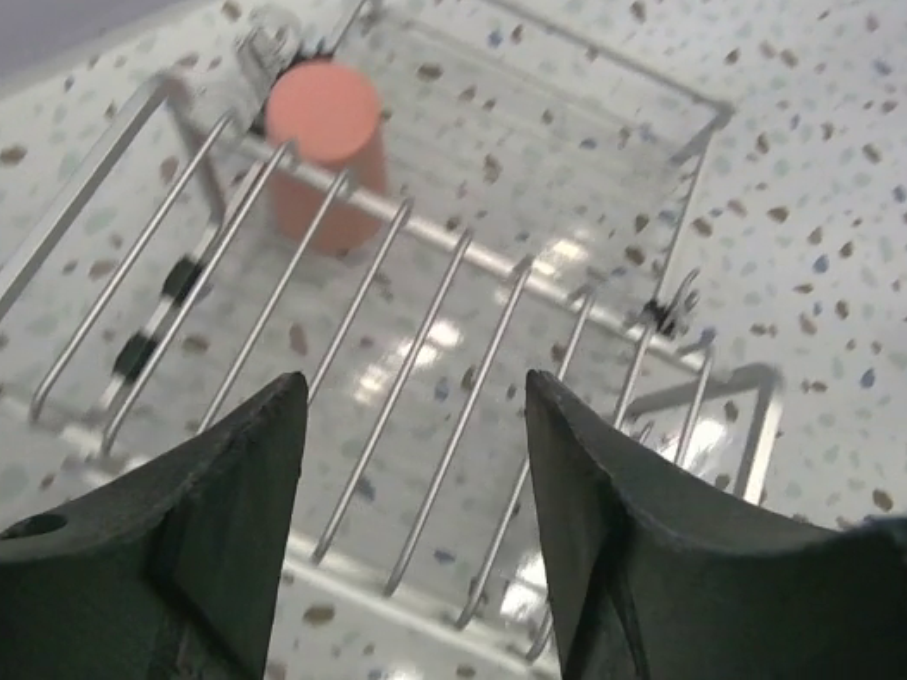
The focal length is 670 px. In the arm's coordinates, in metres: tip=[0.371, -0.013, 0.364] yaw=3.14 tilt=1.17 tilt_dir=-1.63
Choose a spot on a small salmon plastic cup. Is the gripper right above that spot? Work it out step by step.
Small salmon plastic cup: pixel (323, 106)
Where the gripper would land: (390, 430)
Gap right in the picture: about -0.038 m
Gap up in the picture: about 0.176 m
Picture right, in the arm's axes = (cos(yaw), sin(yaw)) = (cos(3.14), sin(3.14)) = (-1.000, 0.002)
Picture up, in the arm's axes = (-sin(yaw), cos(yaw)) = (-0.002, -1.000)
Move = gap right * picture right + gap up * picture up = -0.038 * (-1.000, 0.002) + 0.176 * (-0.002, -1.000) = (0.038, -0.176) m
Target = tip + move = (0.371, -0.013) + (0.038, -0.176) = (0.409, -0.189) m
Distance to move = sqrt(0.038^2 + (-0.176)^2) = 0.180 m
Lined up (within 0.02 m)? 0.180 >= 0.02, so no
